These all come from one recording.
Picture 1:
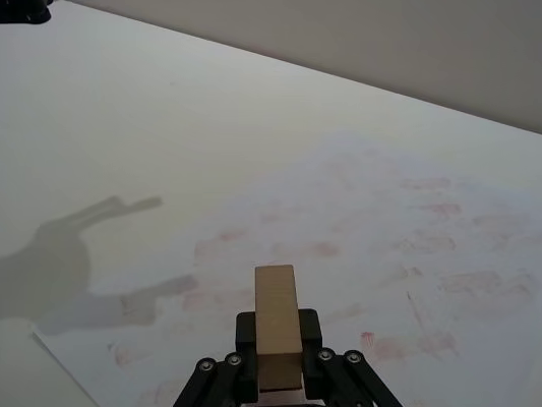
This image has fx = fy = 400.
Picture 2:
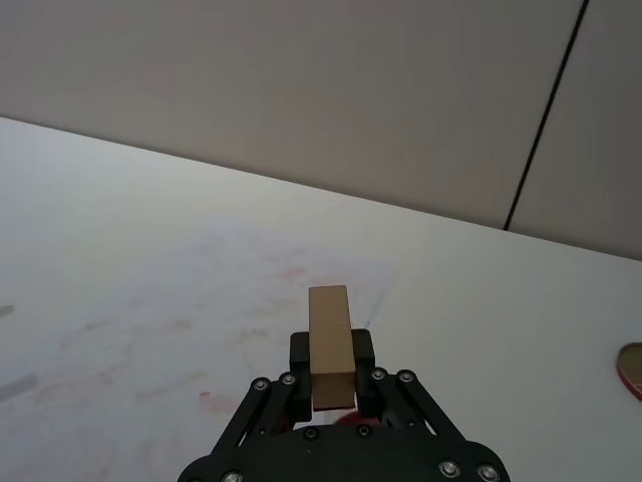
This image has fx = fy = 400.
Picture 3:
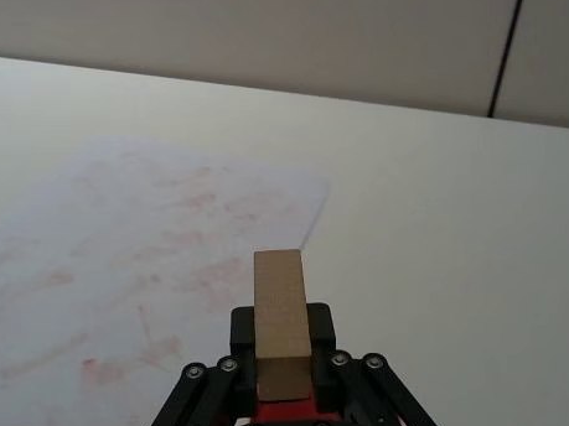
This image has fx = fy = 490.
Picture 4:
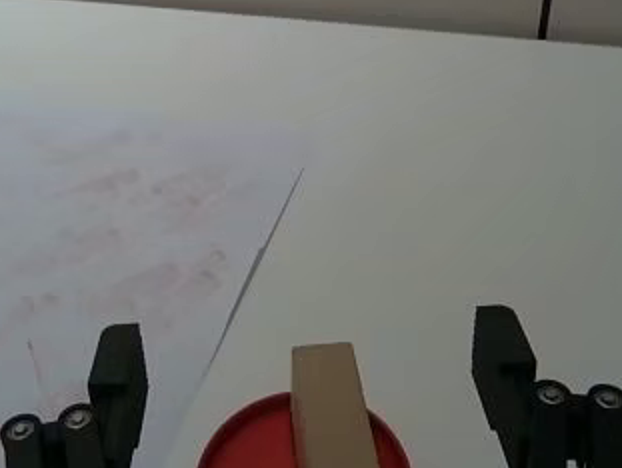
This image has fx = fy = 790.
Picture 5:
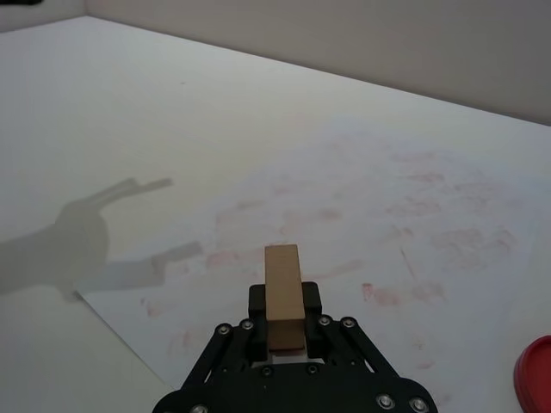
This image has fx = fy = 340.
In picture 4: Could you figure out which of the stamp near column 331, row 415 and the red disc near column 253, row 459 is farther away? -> The red disc.
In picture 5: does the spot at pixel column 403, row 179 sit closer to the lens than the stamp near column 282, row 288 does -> No.
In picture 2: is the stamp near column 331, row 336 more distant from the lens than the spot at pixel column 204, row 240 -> No.
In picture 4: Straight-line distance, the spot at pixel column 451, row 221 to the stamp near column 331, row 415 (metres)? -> 0.138 meters.
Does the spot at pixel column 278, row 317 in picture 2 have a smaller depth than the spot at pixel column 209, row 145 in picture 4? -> Yes.
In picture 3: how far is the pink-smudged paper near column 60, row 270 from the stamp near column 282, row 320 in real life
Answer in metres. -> 0.182 meters.
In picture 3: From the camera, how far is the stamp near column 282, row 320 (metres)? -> 0.167 meters.
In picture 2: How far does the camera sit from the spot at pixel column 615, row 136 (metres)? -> 0.340 meters.
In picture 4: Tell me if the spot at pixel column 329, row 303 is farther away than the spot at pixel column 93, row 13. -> No.
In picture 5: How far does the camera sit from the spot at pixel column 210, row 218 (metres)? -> 0.255 meters.
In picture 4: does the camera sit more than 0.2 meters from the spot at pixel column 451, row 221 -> Yes.
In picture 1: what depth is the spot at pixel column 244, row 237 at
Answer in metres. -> 0.270 meters.
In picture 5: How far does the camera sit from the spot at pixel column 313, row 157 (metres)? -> 0.311 meters.
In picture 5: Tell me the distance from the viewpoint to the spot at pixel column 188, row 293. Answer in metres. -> 0.206 meters.
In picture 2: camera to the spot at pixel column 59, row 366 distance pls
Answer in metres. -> 0.264 meters.
